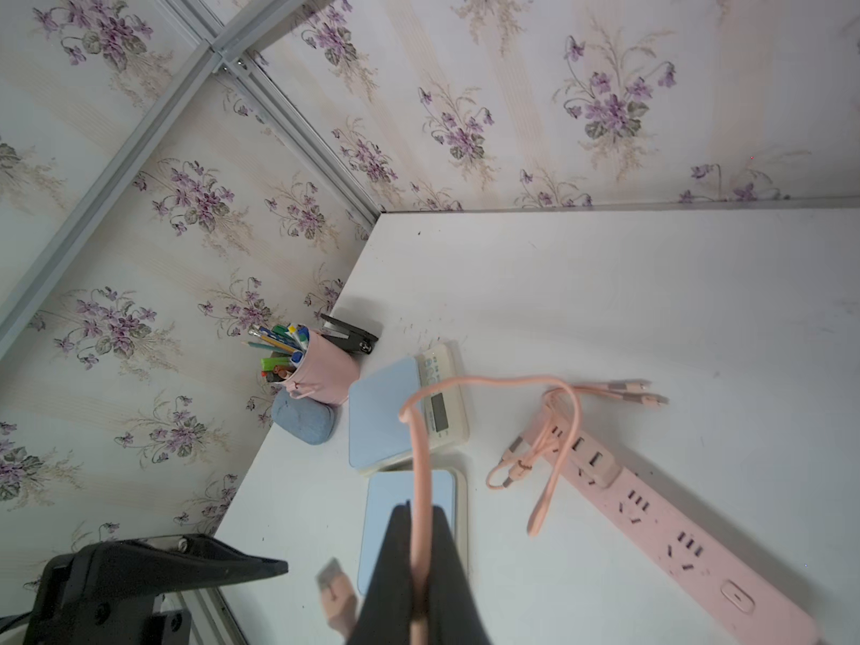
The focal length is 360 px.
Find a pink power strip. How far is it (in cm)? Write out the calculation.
Pixel: (740, 599)
Opposite edges: (668, 574), (704, 531)
Size in pixels = √((704 - 668)² + (574 - 531)²) = 56 px
True size ≈ 4.3 cm
Depth = focal length × true size / size in pixels = 360 × 4.3 / 56 = 27.6 cm
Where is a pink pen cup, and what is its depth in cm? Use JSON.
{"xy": [324, 374], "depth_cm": 56.1}
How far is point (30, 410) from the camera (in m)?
0.500
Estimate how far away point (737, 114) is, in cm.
36.7
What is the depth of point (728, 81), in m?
0.349
